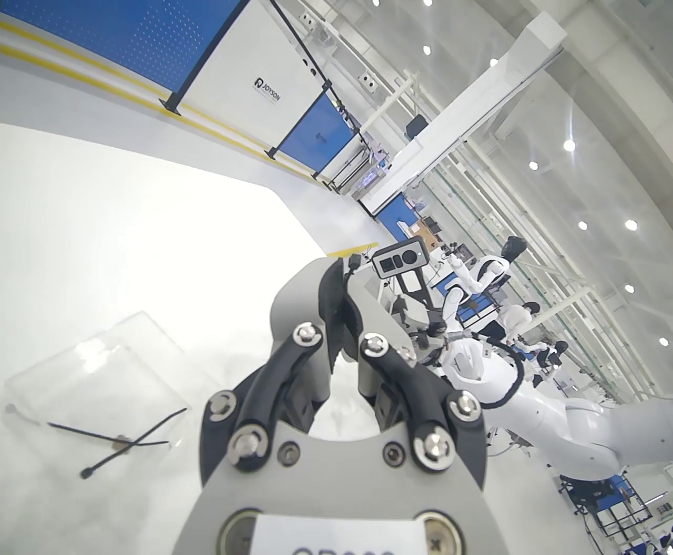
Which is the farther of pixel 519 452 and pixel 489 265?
pixel 519 452

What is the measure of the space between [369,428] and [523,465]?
393.0cm

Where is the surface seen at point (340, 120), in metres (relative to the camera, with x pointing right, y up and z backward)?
(-0.027, 2.237, -3.521)

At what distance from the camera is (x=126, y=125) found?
4.795 ft

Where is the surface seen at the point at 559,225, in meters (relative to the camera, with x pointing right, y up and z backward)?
(4.329, 1.034, -4.846)

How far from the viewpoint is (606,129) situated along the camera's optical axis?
3.126 metres

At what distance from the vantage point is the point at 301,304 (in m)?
0.098

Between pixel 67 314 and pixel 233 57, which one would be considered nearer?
pixel 67 314

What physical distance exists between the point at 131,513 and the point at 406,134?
19.853ft

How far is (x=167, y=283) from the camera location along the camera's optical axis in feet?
0.904

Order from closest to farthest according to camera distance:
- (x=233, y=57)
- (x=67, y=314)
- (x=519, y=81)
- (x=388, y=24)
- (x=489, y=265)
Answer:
(x=67, y=314) → (x=233, y=57) → (x=489, y=265) → (x=519, y=81) → (x=388, y=24)

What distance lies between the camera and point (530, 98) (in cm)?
382.1

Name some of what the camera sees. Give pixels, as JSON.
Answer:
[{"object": "clear sheet", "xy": [90, 358]}]

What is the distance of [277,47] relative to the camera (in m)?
1.982

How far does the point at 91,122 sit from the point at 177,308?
1.735 m

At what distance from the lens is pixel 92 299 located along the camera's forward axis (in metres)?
0.207

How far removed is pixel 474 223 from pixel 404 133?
246.5 centimetres

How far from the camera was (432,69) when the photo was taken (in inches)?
179.33
